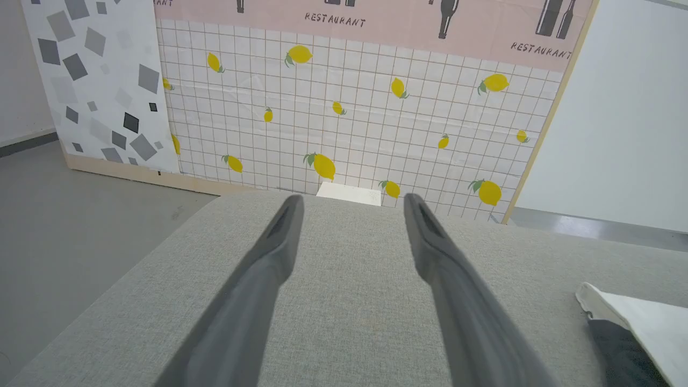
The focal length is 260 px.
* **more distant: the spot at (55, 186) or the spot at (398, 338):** The spot at (55, 186)
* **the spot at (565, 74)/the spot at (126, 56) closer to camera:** The spot at (565, 74)
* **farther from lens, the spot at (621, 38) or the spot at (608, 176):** The spot at (608, 176)
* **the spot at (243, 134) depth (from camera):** 95.0cm
